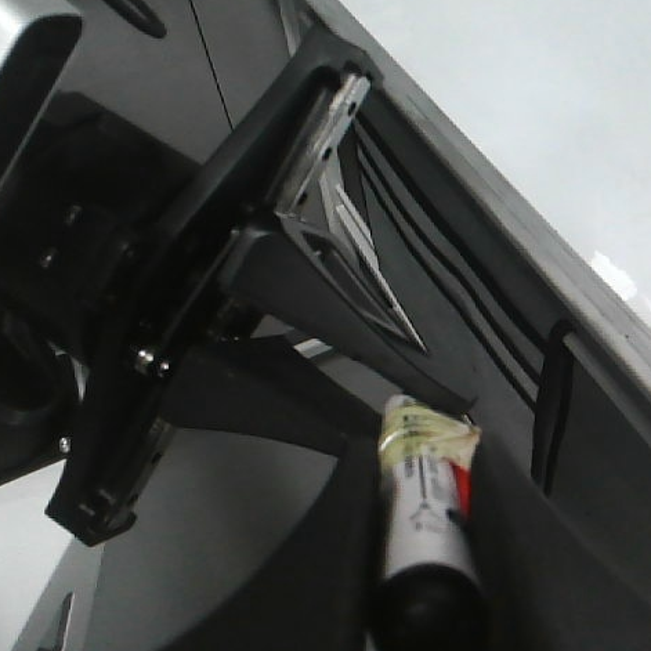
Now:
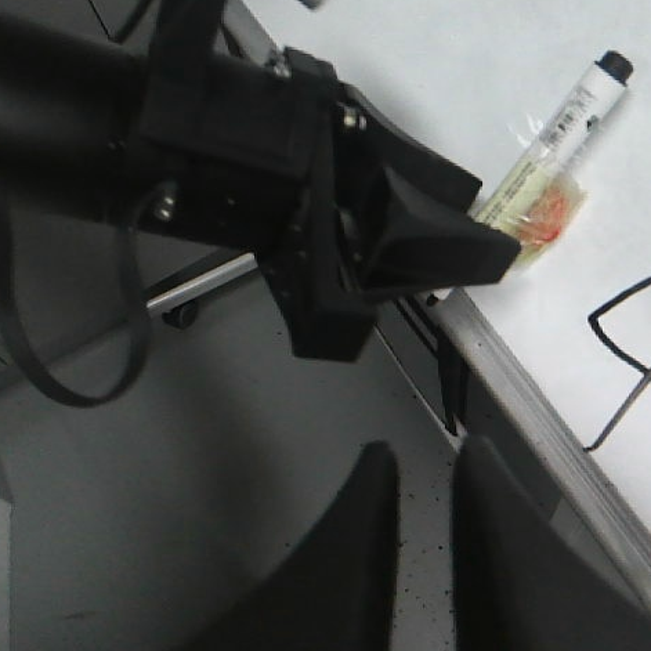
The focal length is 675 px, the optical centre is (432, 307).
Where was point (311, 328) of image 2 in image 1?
moved
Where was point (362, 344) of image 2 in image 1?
moved
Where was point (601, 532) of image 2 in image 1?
out of view
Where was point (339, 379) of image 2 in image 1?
hidden
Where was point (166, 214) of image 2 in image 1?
moved
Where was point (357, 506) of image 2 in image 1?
on the gripper
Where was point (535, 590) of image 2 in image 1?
on the gripper
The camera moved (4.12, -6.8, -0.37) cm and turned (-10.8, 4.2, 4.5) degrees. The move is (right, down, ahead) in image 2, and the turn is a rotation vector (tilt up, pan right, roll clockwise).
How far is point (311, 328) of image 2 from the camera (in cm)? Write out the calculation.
Match in image 1: it moved, so can't triangulate
Depth ≈ 19.3 cm
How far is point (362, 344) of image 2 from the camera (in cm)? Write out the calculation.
Match in image 1: it moved, so can't triangulate
Depth ≈ 20.6 cm
